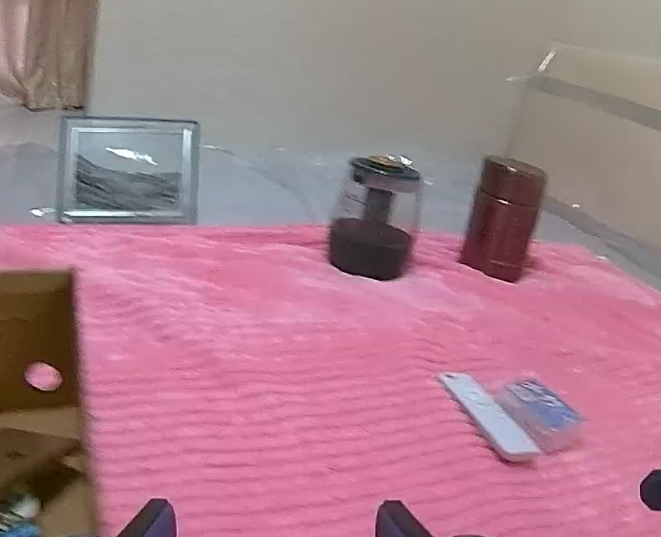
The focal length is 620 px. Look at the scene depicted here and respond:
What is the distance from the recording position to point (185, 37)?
4.612ft

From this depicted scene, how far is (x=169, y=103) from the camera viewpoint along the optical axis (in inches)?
57.06

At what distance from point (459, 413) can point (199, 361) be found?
0.822 ft

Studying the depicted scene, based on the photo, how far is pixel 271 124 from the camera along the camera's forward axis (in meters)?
1.571

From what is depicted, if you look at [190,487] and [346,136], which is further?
[346,136]

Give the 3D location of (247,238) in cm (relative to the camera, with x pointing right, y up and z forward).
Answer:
(-12.0, 4.5, 90.9)

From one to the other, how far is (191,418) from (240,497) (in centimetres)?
9.9

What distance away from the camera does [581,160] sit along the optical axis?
1.622 meters

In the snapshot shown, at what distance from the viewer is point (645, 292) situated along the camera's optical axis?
3.434ft

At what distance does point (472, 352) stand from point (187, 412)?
34.6 cm

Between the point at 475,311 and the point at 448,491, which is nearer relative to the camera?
the point at 448,491

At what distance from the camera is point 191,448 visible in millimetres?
464

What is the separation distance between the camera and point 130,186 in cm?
92.6

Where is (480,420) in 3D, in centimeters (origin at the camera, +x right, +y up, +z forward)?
(13.8, -13.5, 54.8)

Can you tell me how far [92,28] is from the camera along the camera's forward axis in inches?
52.10

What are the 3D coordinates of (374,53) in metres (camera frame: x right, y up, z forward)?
(0.124, 0.581, 1.608)

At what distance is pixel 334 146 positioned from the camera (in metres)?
1.661

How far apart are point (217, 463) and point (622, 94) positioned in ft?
4.980

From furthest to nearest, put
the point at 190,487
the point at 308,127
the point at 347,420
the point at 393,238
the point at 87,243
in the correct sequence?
the point at 308,127
the point at 393,238
the point at 87,243
the point at 347,420
the point at 190,487

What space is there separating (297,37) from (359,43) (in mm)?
174

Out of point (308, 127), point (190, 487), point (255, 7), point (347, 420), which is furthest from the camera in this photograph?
point (308, 127)

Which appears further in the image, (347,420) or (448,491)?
(347,420)

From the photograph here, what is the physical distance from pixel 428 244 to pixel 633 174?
2.509ft
